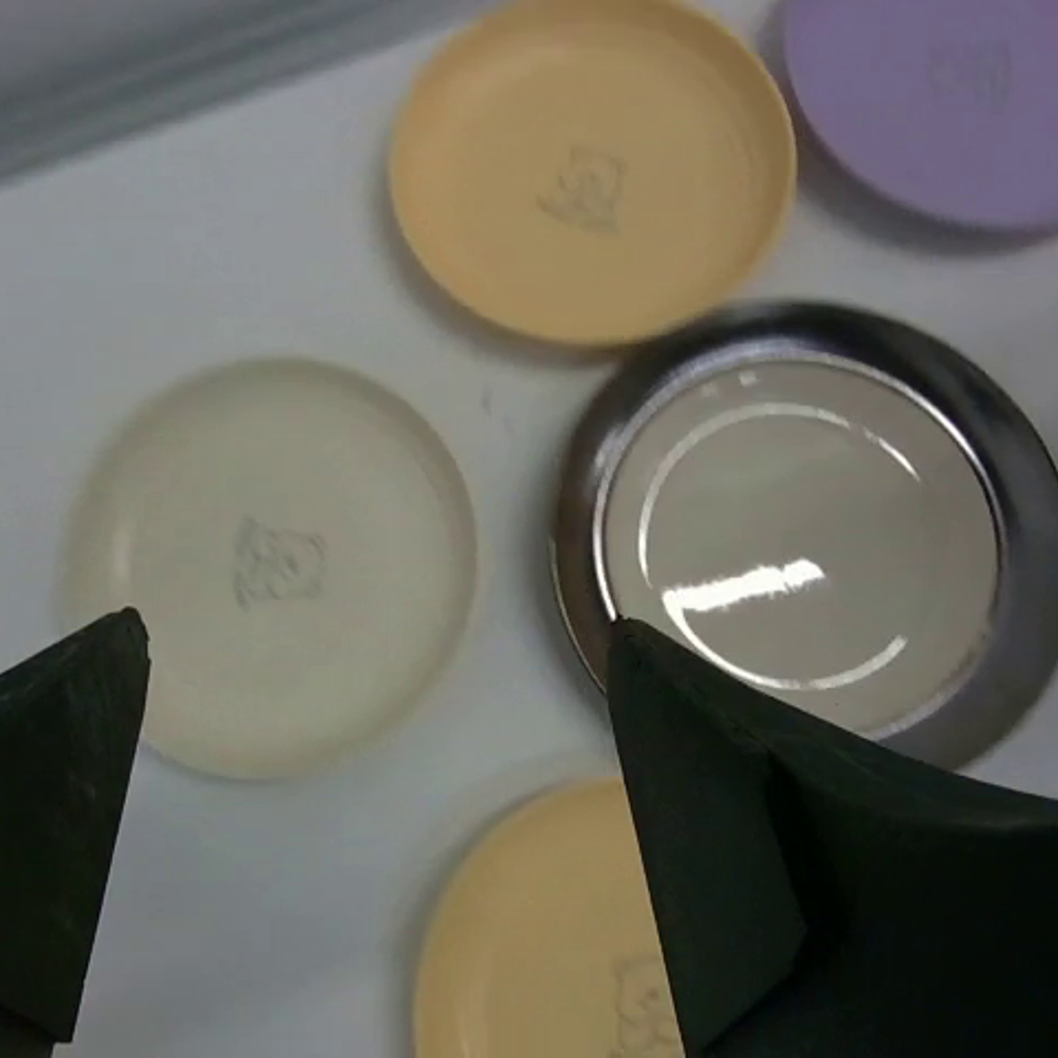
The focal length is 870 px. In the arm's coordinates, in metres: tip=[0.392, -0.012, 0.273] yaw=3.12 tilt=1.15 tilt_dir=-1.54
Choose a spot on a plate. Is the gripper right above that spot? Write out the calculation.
Plate: at (591, 170)
Going straight down, the gripper lands at: (465, 721)
Error right in the picture ≈ 0.072 m
Error up in the picture ≈ 0.277 m
Picture right, in the arm's axes = (cos(yaw), sin(yaw)) = (cos(3.12), sin(3.12)) = (-1.000, 0.022)
Picture up, in the arm's axes = (-sin(yaw), cos(yaw)) = (-0.022, -1.000)
Move = error right * picture right + error up * picture up = 0.072 * (-1.000, 0.022) + 0.277 * (-0.022, -1.000) = (-0.078, -0.275) m
New position = tip + move = (0.392, -0.012) + (-0.078, -0.275) = (0.314, -0.287) m
Distance to move = sqrt((-0.078)^2 + (-0.275)^2) = 0.286 m
Lined up (within 0.02 m)? 0.286 >= 0.02, so no
